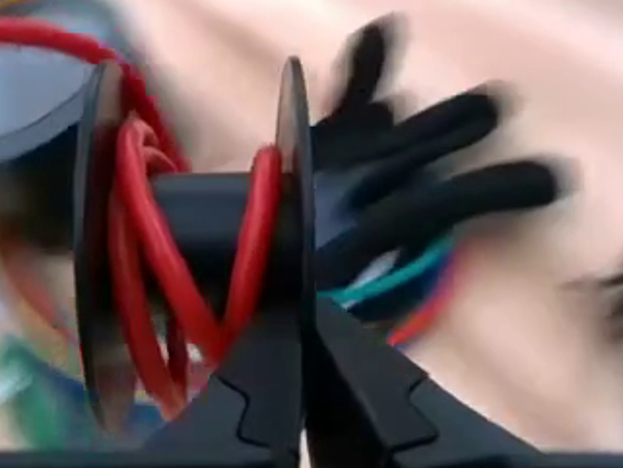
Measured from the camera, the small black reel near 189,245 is 11 centimetres away.
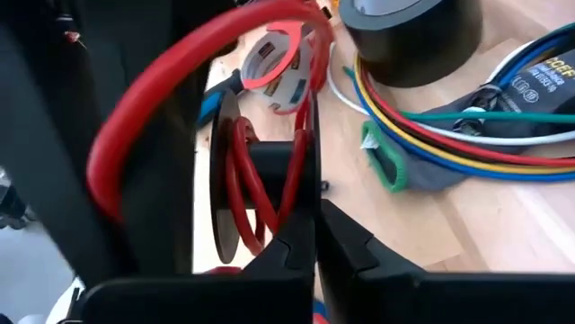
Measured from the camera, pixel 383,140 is 24 centimetres away.
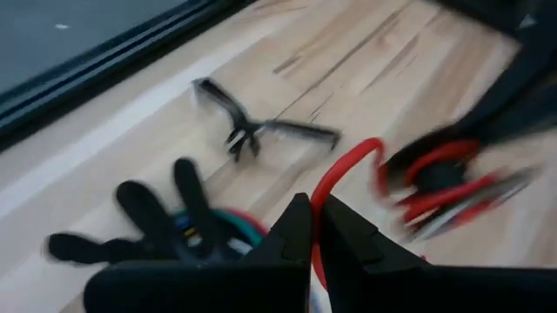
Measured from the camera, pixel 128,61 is 27 centimetres away.
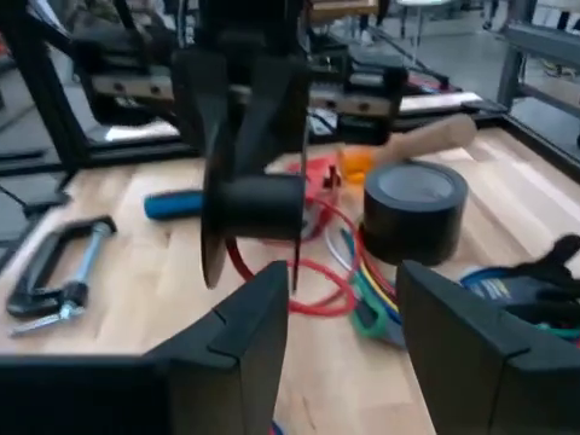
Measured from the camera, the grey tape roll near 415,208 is 37 centimetres away.
